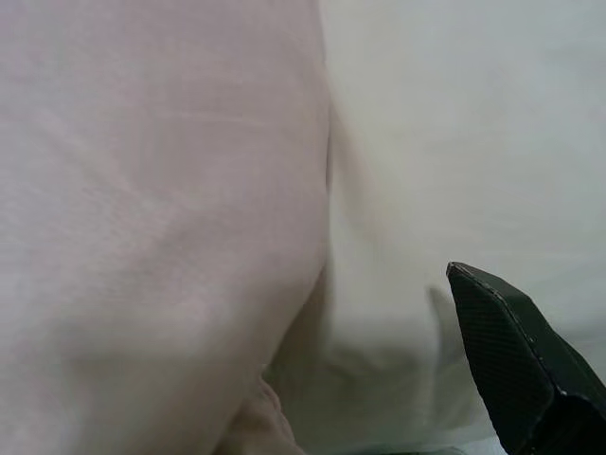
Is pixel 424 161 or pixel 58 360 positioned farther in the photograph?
pixel 424 161

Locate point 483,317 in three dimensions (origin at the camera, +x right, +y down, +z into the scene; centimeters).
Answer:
(4.3, 2.2, 9.2)

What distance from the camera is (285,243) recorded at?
0.098 m

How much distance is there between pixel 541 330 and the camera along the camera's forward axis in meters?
0.080

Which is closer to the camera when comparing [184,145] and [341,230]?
[184,145]

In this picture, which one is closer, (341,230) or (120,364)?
(120,364)

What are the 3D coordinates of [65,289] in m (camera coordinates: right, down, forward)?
(-0.041, 0.011, 0.066)

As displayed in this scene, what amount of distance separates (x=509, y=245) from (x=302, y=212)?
0.243 feet

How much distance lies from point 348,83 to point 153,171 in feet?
0.435

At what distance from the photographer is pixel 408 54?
18.0 centimetres

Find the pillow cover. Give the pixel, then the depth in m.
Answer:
(162, 209), 0.075 m

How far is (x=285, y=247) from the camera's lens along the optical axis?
0.098 metres

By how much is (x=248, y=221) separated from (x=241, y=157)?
16mm

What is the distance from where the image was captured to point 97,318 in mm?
67

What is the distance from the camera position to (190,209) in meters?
0.078

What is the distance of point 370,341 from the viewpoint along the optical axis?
12.6 cm

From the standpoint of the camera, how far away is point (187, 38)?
9.3cm
